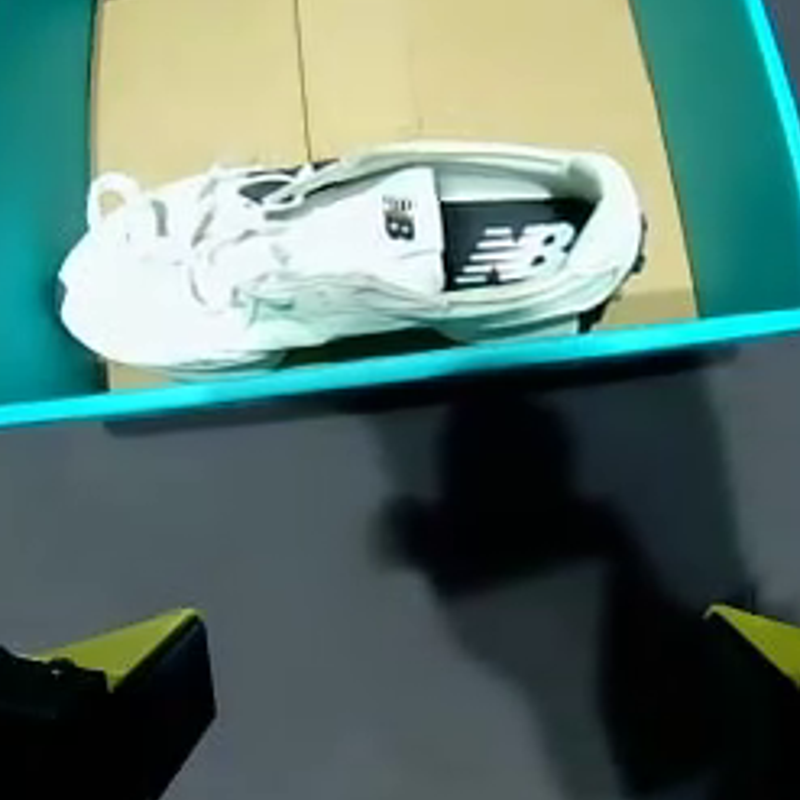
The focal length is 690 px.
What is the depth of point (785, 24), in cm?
39.8
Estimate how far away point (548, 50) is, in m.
0.384
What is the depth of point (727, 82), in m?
0.290
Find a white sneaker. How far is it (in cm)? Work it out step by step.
Pixel: (348, 251)
Opposite edges: (341, 160), (361, 340)
Span in pixels = √((361 − 341)² + (340 − 160)²) = 181 px
True span ≈ 7.8 cm
Distance = focal length × true span / span in pixels = 690 × 7.8 / 181 = 29.7 cm
